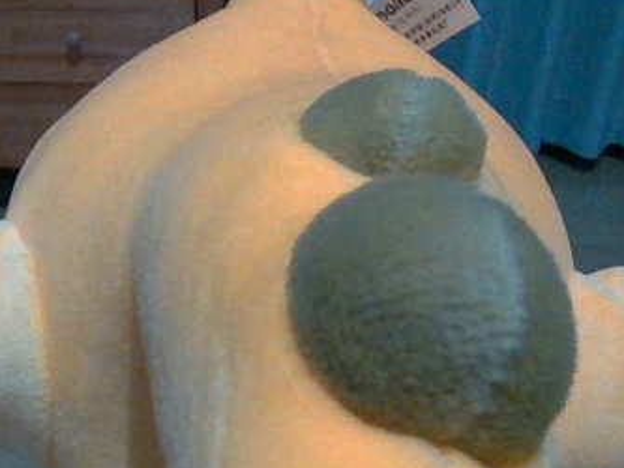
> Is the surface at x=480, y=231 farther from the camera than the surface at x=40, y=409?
No.
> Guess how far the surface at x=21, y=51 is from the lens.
109.0 cm.
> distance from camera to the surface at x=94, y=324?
11.4 cm.
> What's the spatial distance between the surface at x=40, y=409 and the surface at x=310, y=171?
7.7 cm.
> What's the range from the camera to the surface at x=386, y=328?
5.5 cm.
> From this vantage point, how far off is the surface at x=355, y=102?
7.5 cm.
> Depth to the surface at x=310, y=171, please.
7.0 cm.
